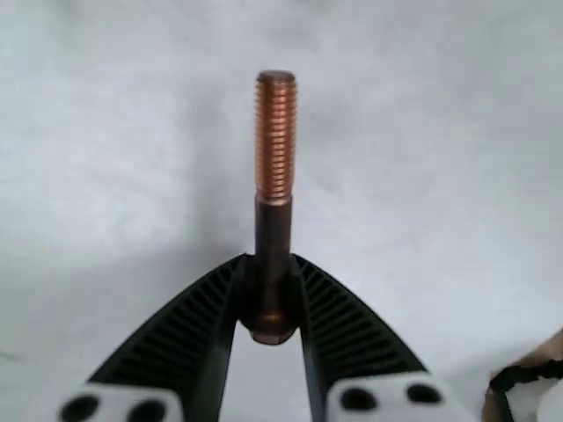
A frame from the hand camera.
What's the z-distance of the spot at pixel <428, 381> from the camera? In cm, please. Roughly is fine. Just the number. 8
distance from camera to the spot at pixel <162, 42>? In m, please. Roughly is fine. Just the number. 0.11
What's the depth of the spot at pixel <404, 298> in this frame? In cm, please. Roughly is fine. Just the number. 17
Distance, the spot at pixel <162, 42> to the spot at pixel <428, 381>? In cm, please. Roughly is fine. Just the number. 10
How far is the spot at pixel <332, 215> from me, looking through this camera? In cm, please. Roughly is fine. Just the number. 14
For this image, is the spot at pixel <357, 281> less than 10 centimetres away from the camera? no
